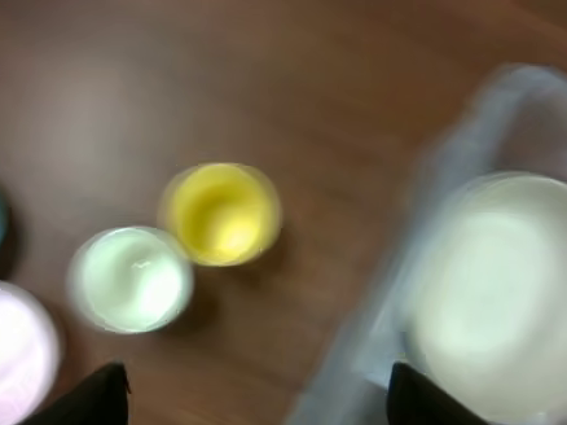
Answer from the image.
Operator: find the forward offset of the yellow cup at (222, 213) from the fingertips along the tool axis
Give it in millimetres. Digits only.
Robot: 291
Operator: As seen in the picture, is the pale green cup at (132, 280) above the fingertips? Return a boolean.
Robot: true
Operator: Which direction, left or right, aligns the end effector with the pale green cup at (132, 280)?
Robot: left
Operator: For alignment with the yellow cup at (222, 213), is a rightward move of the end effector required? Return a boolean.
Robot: false
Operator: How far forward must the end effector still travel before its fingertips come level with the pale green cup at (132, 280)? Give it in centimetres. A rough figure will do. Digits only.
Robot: 25
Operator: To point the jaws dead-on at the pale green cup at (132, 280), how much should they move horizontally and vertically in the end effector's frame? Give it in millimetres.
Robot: left 116, down 133
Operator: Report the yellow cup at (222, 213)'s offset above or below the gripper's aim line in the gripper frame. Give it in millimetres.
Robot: down 83
